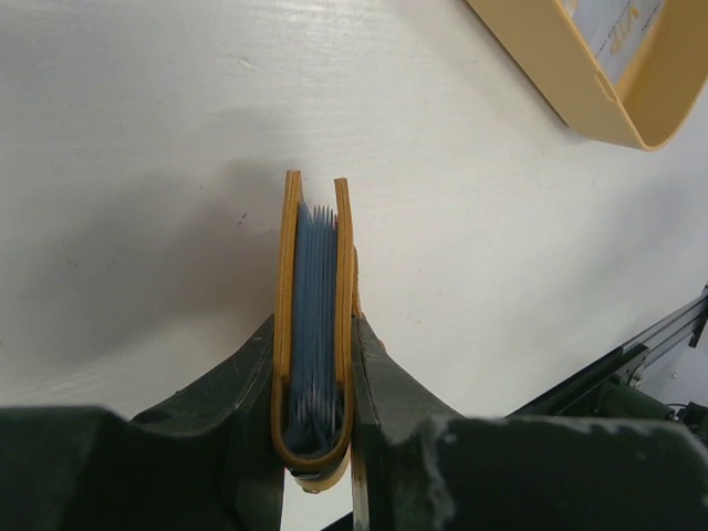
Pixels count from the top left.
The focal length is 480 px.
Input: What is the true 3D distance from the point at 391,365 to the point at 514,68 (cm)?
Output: Best guess: 18.1 centimeters.
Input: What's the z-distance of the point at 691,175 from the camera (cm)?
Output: About 43.6 centimeters from the camera.
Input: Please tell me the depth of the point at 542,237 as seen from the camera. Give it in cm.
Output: Roughly 30.4 centimeters from the viewpoint.
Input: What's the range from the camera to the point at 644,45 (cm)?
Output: 27.7 centimeters or so.
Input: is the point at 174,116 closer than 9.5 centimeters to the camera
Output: No
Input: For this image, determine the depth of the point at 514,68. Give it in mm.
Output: The point at 514,68 sits about 226 millimeters away.
